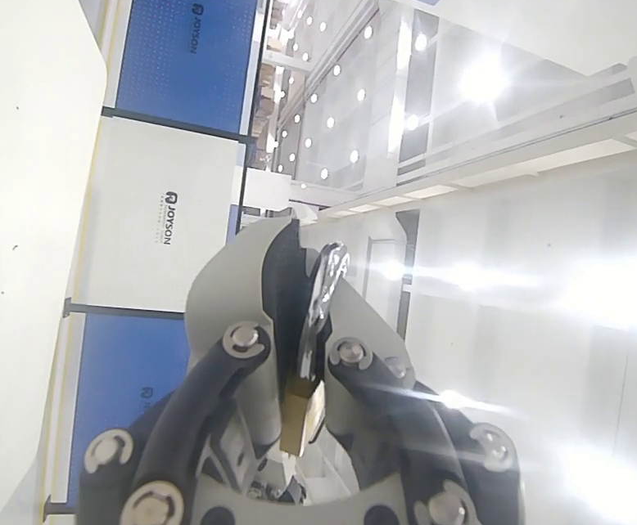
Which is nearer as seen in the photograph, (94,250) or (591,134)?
(94,250)

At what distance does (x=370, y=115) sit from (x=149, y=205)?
4.891 metres

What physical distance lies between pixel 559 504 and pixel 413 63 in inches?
244.37

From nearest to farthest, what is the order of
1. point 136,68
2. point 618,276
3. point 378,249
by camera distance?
point 136,68 < point 618,276 < point 378,249

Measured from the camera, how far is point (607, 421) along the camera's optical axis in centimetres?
429.1

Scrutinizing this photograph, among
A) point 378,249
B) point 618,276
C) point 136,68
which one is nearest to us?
point 136,68

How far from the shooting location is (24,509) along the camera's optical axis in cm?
239.0

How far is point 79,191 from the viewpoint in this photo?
0.549 m

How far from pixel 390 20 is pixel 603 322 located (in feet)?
17.565

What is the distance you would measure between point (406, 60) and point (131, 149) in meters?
4.661

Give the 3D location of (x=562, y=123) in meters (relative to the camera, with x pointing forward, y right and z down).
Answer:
(4.873, 3.092, -1.763)

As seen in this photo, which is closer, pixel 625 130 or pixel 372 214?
pixel 625 130

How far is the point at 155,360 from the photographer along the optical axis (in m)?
2.883

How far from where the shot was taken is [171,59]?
282.4cm

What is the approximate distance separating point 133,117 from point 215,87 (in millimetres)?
655

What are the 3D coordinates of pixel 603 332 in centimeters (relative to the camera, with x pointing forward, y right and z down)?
(441.0, 325.4, 80.0)

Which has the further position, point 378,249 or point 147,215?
point 378,249

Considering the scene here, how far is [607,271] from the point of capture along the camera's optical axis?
443.3 cm

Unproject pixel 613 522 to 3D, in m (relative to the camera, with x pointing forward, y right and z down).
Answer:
(4.089, 3.215, 2.832)

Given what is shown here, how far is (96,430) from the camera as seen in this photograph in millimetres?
2771

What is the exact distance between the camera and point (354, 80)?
22.789ft

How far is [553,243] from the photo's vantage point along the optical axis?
191.75 inches

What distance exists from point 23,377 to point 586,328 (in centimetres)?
540.1
